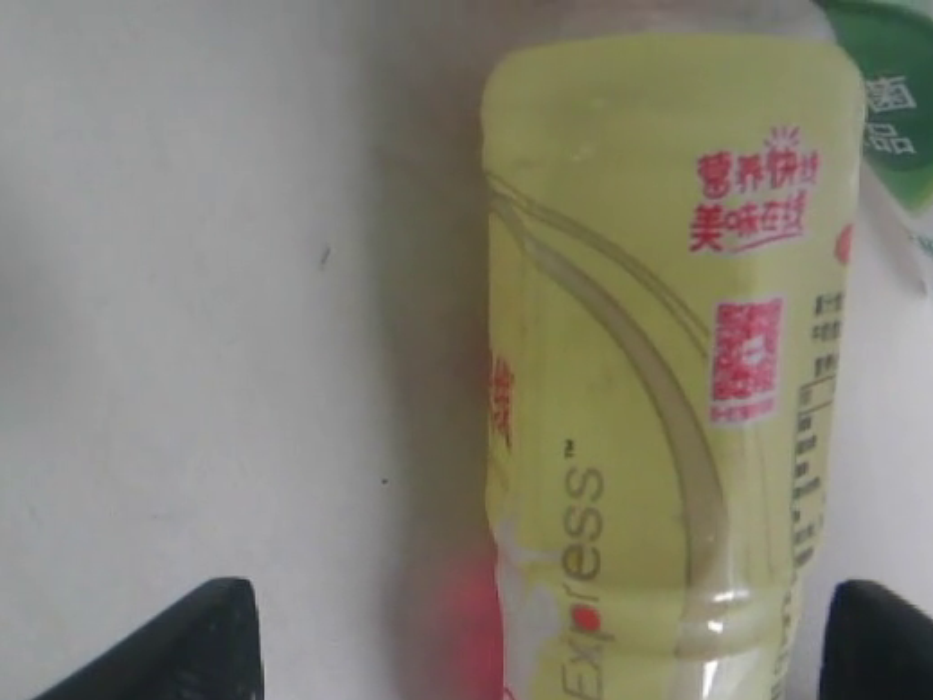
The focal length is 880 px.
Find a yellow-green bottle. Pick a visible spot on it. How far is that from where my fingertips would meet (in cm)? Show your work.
Where the fingertips would meet: at (551, 649), depth ≈ 12.0 cm
Yellow-green bottle: at (669, 452), depth ≈ 14.1 cm
Ahead = object depth - fingertip depth = 14.1 - 12.0 = 2.1 cm
Right of the fingertips ≈ 1.9 cm
Down from the fingertips ≈ -2.5 cm
Total distance = √(ahead² + right² + down²) = √(2.1² + 1.9² + (-2.5)²) = 3.8 cm
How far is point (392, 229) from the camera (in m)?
0.168
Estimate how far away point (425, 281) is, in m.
0.174
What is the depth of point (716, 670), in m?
0.151
